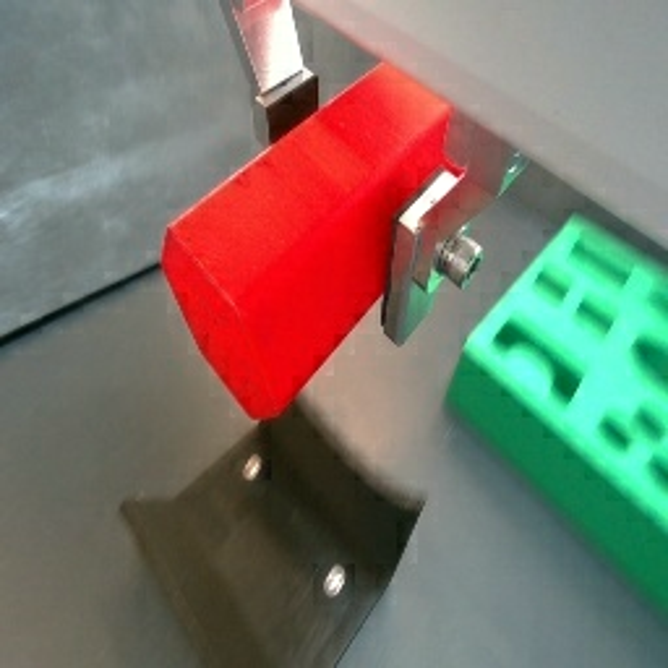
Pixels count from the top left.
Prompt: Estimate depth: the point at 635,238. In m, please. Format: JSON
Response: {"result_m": 0.46}

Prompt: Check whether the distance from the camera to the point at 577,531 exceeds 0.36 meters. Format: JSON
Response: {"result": false}

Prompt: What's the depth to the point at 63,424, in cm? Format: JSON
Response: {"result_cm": 28}

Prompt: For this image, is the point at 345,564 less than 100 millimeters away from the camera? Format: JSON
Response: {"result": false}

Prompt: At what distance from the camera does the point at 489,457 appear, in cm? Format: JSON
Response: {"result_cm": 31}

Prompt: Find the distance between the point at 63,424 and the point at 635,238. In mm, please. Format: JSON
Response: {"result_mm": 581}

